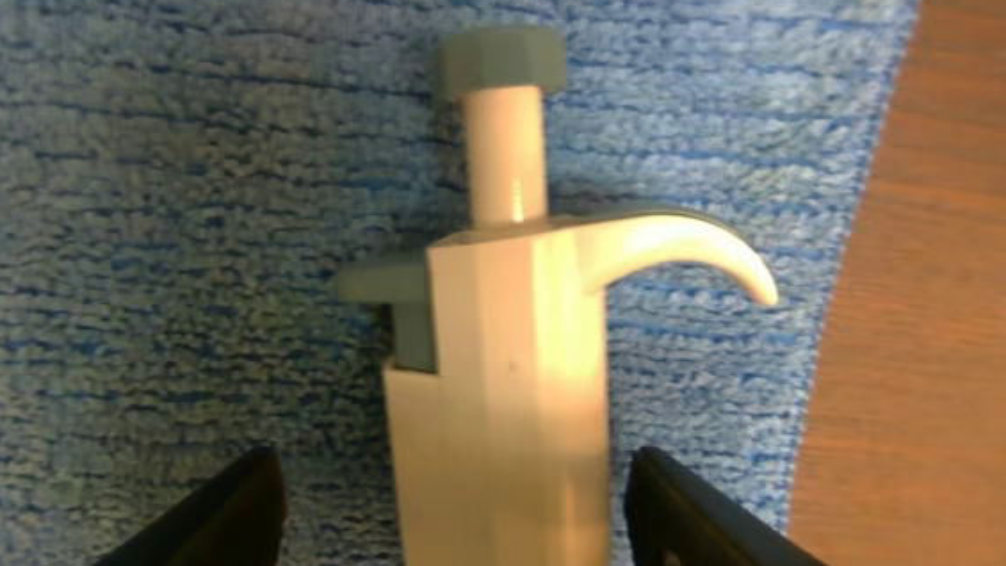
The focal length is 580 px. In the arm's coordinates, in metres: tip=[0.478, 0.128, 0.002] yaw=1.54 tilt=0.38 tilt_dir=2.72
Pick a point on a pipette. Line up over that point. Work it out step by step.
Pipette: at (497, 412)
Spot straight below the gripper: (441, 484)
Error right in the picture ≈ 0.005 m
Error up in the picture ≈ 0.019 m
Picture right, in the arm's axes = (cos(yaw), sin(yaw)) = (cos(1.54), sin(1.54)) = (0.031, 1.000)
Picture up, in the arm's axes = (-sin(yaw), cos(yaw)) = (-1.000, 0.031)
Move = error right × picture right + error up × picture up = 0.005 × (0.031, 1.000) + 0.019 × (-1.000, 0.031) = (-0.019, 0.006) m
Target = tip + move = (0.478, 0.128) + (-0.019, 0.006) = (0.459, 0.134) m
Distance to move = √((-0.019)² + 0.006²) = 0.01992 m
Already lined up (within 0.02 m)? 0.01992 < 0.02, so yes
